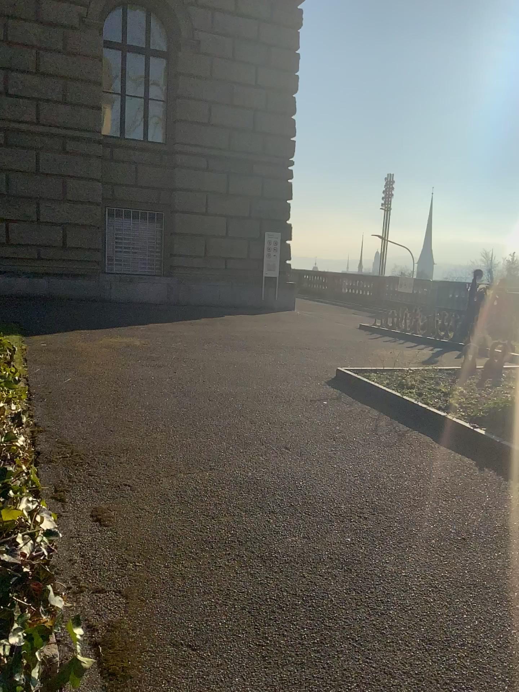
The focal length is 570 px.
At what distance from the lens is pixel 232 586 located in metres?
2.38

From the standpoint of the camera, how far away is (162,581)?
2.39 meters

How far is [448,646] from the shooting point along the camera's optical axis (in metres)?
2.12

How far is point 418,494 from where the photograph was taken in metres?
3.43

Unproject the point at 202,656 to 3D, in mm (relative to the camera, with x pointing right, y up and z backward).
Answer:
(-195, -1113, -2006)

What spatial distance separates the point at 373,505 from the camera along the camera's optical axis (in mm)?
3232

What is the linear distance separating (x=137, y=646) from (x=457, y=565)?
1.50 metres

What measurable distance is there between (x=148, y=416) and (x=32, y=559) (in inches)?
143

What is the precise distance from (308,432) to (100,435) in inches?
61.0

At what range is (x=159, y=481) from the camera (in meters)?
3.33

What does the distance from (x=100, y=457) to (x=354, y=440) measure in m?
1.85

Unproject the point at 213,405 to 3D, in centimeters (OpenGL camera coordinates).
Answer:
(-39, -58, -494)

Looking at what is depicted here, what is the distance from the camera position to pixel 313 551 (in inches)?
106

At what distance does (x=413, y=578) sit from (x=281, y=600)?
0.63m

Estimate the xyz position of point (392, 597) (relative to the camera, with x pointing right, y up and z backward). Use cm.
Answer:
(56, -108, -239)

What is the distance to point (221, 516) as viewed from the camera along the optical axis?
2.97 m

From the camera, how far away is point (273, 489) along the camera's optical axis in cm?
334
